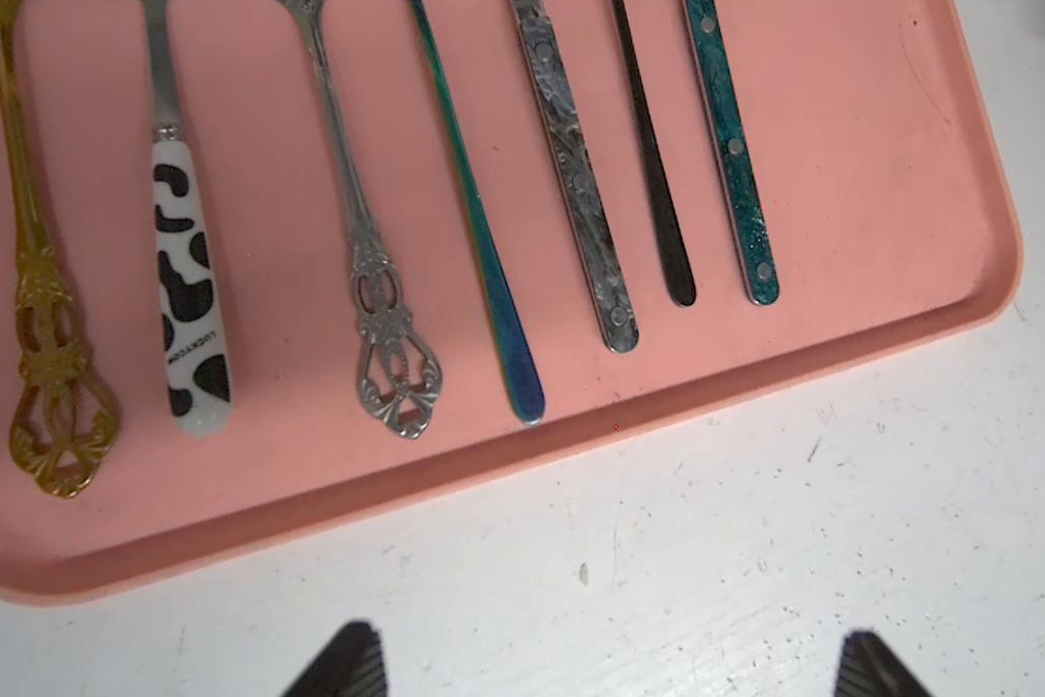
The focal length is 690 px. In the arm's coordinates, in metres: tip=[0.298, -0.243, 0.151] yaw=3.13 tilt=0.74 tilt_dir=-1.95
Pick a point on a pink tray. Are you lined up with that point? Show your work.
Pink tray: at (890, 217)
Spot straight below the gripper: (483, 520)
Error right in the picture ≈ 0.167 m
Error up in the picture ≈ 0.109 m
Picture right, in the arm's axes = (cos(yaw), sin(yaw)) = (cos(3.13), sin(3.13)) = (-1.000, 0.012)
Picture up, in the arm's axes = (-sin(yaw), cos(yaw)) = (-0.012, -1.000)
Move = error right × picture right + error up × picture up = 0.167 × (-1.000, 0.012) + 0.109 × (-0.012, -1.000) = (-0.168, -0.107) m
Goal = tip + move = (0.298, -0.243) + (-0.168, -0.107) = (0.130, -0.350) m
Length of the move = √((-0.168)² + (-0.107)²) = 0.199 m
Lined up (within 0.02 m)? 0.199 ≥ 0.02, so no
